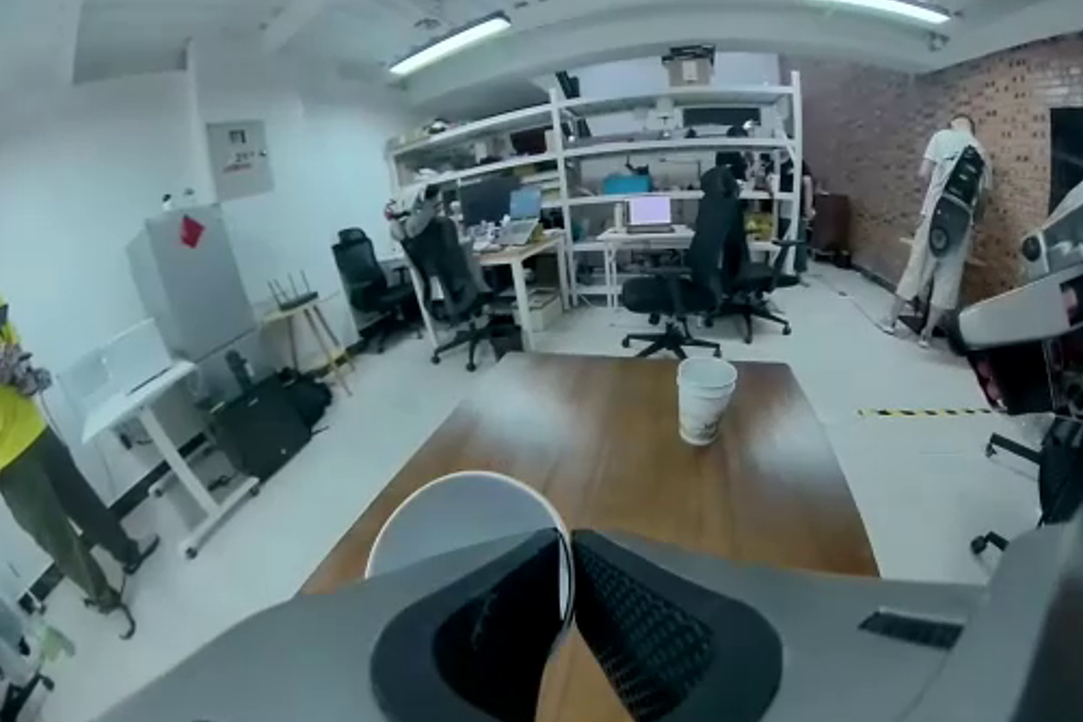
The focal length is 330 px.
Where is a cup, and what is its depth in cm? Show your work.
Location: (699, 422)
Opposite edges: (706, 357), (706, 444)
Apparent size = 444 - 357 = 87 px
True size ~ 11.9 cm
Distance from the camera = focal length * true size / apparent size = 330 * 11.9 / 87 = 45.1 cm
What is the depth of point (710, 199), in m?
1.75
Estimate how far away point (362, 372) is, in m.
2.43
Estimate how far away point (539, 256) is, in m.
3.38
